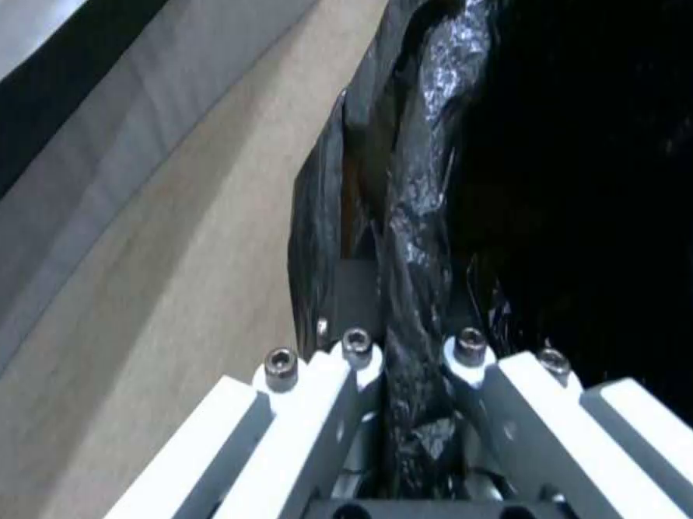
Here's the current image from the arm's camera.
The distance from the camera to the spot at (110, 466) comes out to 16.7 in.
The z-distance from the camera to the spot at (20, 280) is 18.4 in.
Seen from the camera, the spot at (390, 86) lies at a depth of 4.5 in.
